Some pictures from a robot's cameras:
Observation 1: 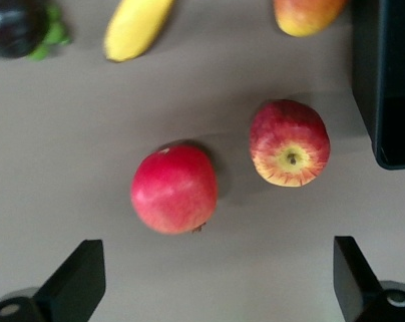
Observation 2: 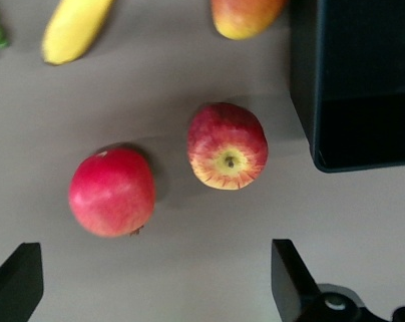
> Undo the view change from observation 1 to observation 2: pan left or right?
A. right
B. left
B.
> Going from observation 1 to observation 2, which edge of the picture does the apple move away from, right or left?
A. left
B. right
B.
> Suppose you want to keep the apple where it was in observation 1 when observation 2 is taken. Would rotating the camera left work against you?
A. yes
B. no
B.
